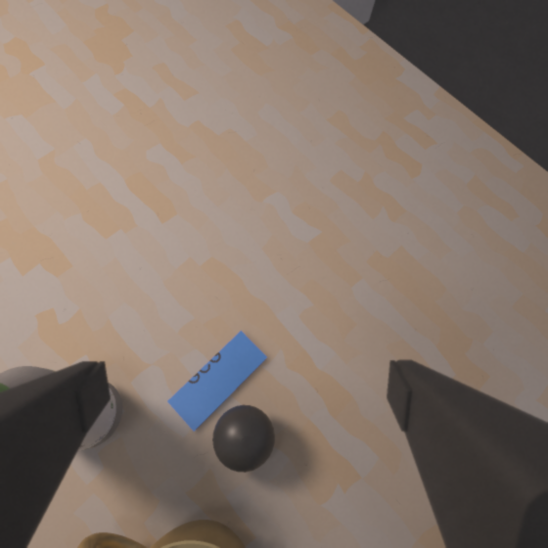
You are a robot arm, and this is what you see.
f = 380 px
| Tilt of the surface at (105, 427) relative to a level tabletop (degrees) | 90 |
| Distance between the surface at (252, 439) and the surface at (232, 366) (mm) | 65 |
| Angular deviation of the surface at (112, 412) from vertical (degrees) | 0 |
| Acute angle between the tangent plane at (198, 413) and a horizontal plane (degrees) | 0 |
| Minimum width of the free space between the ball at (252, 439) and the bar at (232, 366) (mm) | 12 |
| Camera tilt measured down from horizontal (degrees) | 70 |
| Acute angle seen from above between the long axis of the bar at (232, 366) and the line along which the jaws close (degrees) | 45 |
